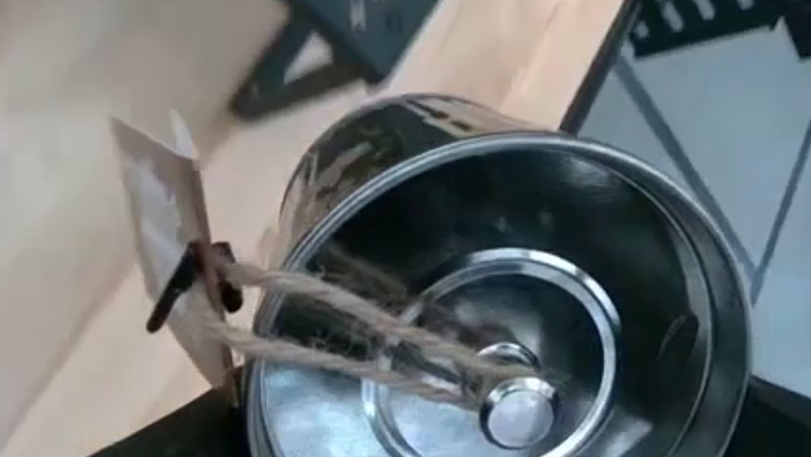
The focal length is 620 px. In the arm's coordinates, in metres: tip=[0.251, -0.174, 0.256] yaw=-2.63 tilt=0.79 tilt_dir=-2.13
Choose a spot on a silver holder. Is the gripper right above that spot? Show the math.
Silver holder: pixel (493, 356)
Where the gripper would land: (499, 400)
Offset right in the image ≈ -0.011 m
Offset up in the image ≈ 0.009 m
Image right, in the arm's axes = (cos(yaw), sin(yaw)) = (cos(-2.63), sin(-2.63)) = (-0.872, -0.490)
Image up, in the arm's axes = (-sin(yaw), cos(yaw)) = (0.490, -0.872)
Move = offset right · image right + offset up · image up = -0.011 · (-0.872, -0.490) + 0.009 · (0.490, -0.872) = (0.014, -0.002) m
Goal = tip + move = (0.251, -0.174) + (0.014, -0.002) = (0.265, -0.176) m
Length of the move = √(0.014² + (-0.002)²) = 0.014 m
Lined up (within 0.02 m)? 0.014 < 0.02, so yes
